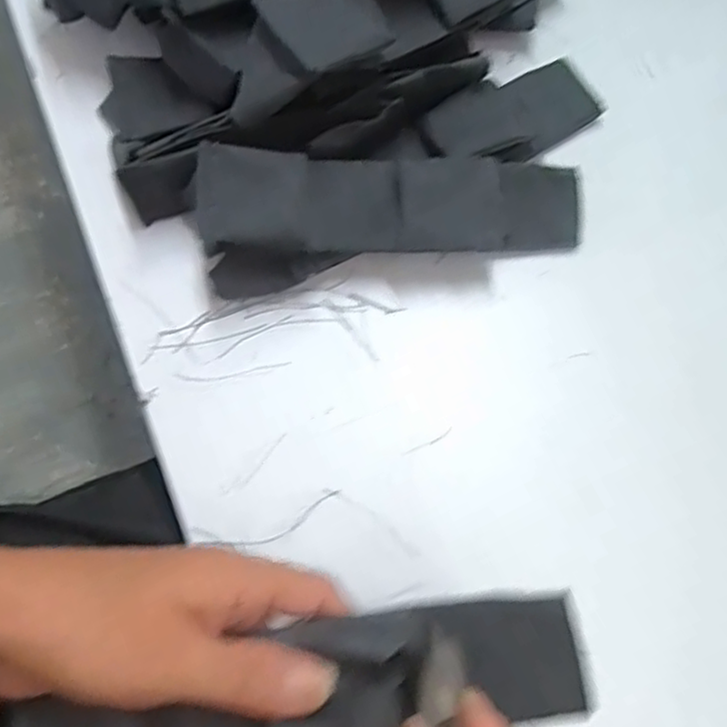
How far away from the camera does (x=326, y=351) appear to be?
1.202 ft

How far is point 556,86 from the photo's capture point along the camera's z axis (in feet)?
1.32

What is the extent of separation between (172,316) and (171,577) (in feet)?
0.57

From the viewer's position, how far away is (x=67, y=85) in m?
0.41

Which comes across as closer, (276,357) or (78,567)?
(78,567)

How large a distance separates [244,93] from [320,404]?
15.5cm

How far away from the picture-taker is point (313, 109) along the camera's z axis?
0.35m

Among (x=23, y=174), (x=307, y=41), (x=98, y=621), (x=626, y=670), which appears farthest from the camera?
(x=23, y=174)

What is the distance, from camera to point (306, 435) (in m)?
0.36

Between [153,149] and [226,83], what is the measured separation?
4.9cm

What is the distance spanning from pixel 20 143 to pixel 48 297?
33.5 centimetres

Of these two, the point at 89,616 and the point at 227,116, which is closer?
the point at 89,616

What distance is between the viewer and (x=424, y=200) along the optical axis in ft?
1.14

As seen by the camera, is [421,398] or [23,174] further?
[23,174]

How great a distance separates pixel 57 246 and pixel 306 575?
46.48 inches

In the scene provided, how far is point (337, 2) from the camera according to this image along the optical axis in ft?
1.18

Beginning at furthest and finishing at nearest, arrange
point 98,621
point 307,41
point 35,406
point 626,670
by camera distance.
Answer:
1. point 35,406
2. point 626,670
3. point 307,41
4. point 98,621

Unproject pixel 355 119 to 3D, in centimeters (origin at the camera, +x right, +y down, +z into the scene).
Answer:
(-0.4, -12.2, 35.6)

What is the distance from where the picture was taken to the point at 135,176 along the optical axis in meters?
0.35

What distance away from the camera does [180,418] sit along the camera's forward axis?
35.9 cm

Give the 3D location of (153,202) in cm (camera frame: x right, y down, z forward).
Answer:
(-10.9, -8.4, 37.1)

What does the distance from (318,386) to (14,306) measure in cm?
106.8

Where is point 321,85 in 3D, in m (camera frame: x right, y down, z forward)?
(-0.020, -0.136, 0.349)
